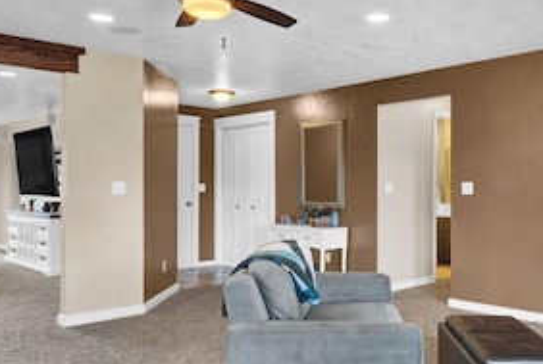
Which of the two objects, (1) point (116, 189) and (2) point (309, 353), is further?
(1) point (116, 189)

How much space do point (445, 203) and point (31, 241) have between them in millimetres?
5846

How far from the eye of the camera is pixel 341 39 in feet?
14.6

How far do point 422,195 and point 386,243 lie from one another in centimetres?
78

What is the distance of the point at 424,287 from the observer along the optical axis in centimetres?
624

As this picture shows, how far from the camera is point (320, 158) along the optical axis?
6.71m

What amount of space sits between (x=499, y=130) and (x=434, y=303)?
179 cm

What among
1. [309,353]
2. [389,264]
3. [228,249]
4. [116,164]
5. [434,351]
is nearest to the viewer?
[309,353]

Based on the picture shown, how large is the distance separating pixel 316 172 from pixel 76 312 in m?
3.13

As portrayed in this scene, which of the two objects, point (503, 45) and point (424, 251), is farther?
point (424, 251)

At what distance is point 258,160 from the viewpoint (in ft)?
25.2

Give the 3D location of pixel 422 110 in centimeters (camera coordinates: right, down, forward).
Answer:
(177, -82, 648)

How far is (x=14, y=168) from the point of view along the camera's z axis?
10.1 m

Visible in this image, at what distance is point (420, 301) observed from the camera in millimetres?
5560

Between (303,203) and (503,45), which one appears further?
(303,203)

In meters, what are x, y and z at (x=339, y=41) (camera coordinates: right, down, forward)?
(0.56, -1.11, 4.51)

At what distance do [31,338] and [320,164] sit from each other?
3.57 m

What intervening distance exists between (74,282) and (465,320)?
3246 millimetres

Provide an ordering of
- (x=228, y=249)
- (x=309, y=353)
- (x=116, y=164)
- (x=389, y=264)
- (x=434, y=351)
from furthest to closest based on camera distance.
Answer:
(x=228, y=249) → (x=389, y=264) → (x=116, y=164) → (x=434, y=351) → (x=309, y=353)

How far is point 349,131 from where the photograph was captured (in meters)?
6.40

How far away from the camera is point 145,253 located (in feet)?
17.5

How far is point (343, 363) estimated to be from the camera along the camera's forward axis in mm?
2215

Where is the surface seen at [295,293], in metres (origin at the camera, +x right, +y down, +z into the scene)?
(0.13, 0.56, 2.81)
